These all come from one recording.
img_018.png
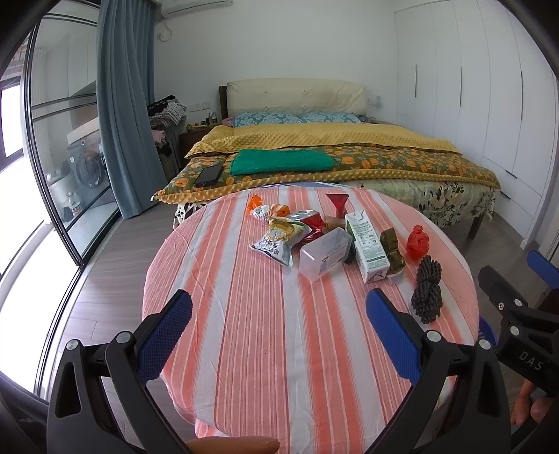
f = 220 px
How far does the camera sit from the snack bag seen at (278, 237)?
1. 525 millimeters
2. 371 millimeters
2
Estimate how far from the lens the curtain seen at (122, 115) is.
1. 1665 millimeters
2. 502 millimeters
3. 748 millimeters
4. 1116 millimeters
4
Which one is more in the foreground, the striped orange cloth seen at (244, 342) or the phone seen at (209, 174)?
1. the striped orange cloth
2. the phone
1
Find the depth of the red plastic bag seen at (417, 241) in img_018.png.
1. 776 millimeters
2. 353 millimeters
2
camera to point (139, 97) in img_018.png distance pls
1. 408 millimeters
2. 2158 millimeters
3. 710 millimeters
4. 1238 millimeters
4
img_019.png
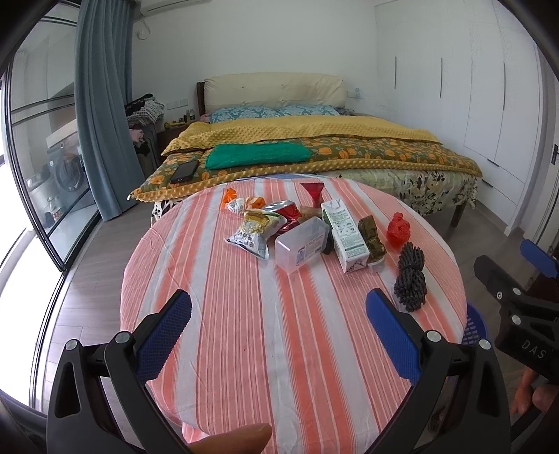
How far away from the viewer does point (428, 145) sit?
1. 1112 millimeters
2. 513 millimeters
1
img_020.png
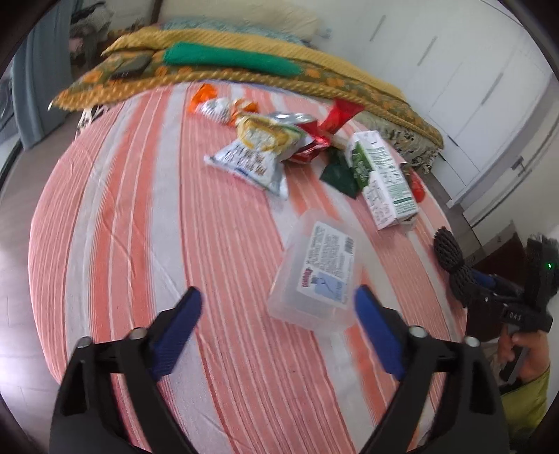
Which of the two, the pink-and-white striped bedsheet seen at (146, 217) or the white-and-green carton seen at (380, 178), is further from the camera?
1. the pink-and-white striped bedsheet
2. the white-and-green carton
2
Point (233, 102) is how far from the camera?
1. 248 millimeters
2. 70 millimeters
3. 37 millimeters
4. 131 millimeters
1
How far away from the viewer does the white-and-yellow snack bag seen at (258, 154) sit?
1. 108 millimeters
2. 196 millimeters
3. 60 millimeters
2
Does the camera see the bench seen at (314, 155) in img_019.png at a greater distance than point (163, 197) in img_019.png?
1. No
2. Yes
2
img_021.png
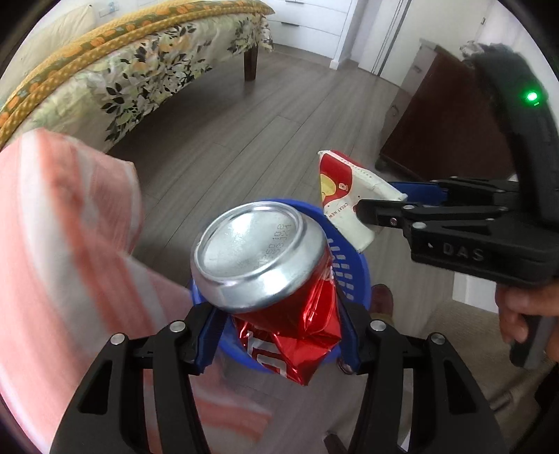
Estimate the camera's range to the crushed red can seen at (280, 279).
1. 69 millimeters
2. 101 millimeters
1
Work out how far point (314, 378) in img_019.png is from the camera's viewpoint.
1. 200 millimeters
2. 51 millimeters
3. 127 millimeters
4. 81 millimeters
1
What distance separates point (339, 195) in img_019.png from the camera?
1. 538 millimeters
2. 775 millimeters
1
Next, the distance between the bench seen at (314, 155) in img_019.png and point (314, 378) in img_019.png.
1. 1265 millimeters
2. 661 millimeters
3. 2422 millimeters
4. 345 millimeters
2
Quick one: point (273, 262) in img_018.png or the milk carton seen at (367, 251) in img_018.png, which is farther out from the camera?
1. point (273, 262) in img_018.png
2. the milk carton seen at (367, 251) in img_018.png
1
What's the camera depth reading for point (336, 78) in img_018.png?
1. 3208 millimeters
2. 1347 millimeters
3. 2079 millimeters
3
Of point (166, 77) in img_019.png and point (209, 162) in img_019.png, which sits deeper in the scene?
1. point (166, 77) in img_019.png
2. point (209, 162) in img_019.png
1
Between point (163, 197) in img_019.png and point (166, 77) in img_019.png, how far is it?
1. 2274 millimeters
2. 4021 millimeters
1
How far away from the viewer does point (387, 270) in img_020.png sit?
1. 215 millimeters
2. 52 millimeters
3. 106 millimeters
1
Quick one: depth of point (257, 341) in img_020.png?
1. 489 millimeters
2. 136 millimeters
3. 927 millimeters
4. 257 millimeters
2
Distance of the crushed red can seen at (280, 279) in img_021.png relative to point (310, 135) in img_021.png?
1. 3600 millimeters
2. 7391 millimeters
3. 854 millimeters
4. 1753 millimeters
3
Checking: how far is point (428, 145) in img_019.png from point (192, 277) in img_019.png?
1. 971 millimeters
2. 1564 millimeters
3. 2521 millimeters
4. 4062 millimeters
2
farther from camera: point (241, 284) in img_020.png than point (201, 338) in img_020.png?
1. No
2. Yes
2
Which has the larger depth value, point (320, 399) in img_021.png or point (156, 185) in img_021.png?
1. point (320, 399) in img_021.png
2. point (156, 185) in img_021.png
2
